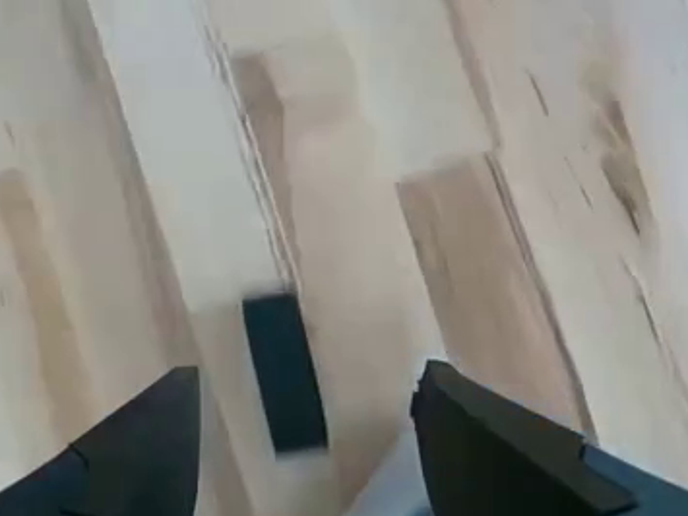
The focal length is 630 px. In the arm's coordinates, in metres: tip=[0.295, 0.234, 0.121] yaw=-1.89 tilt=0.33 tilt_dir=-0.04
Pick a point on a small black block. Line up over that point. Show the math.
Small black block: pixel (283, 373)
Spot straight below the gripper: (315, 319)
Error right in the picture ≈ -0.011 m
Error up in the picture ≈ -0.018 m
Picture right, in the arm's axes = (cos(yaw), sin(yaw)) = (cos(-1.89), sin(-1.89)) = (-0.314, -0.949)
Picture up, in the arm's axes = (-sin(yaw), cos(yaw)) = (0.949, -0.314)
Move = error right · picture right + error up · picture up = -0.011 · (-0.314, -0.949) + (-0.018) · (0.949, -0.314) = (-0.014, 0.016) m
New position = tip + move = (0.295, 0.234) + (-0.014, 0.016) = (0.281, 0.250) m
Length of the move = √((-0.014)² + 0.016²) = 0.021 m
Lined up to begin with (within 0.02 m)? 0.021 ≥ 0.02, so no
